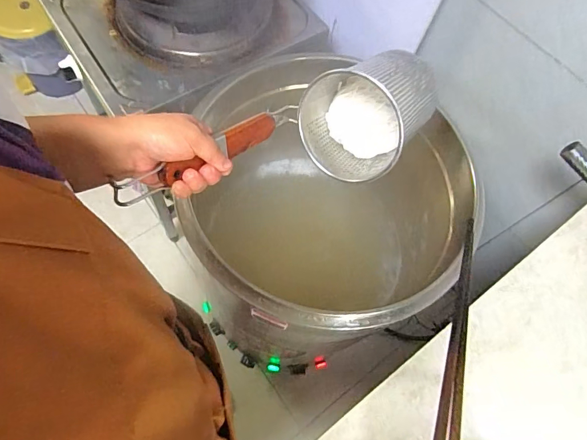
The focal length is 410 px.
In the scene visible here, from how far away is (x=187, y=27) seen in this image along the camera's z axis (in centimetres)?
83.0

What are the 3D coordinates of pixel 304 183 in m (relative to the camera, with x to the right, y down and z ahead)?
(0.026, -0.091, 1.025)

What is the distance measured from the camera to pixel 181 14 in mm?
814

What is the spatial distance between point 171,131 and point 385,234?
0.70 meters

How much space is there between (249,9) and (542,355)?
85.4 centimetres

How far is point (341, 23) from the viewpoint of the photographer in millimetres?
1023

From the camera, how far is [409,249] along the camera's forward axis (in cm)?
94.0

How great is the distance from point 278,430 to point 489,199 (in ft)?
2.84

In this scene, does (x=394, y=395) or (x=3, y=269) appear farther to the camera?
(x=394, y=395)

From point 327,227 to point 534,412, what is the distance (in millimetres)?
555

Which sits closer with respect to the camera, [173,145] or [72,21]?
[173,145]

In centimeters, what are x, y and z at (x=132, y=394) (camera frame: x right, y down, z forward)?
(-7.3, 7.9, 18.2)

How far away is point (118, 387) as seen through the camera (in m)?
0.17

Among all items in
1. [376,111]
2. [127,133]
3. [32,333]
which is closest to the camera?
[32,333]

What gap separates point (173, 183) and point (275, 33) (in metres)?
0.68

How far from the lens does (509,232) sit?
104.0 centimetres

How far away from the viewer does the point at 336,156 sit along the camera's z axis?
51.7cm

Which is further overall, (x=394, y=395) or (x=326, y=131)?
(x=394, y=395)

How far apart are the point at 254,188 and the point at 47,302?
0.89m

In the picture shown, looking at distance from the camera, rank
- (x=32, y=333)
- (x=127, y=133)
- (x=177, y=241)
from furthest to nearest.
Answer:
(x=177, y=241) > (x=127, y=133) > (x=32, y=333)

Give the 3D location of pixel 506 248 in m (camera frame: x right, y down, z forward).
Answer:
(0.529, 0.070, 1.049)

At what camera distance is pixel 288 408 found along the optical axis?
127.8 cm

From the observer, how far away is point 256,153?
40.27 inches
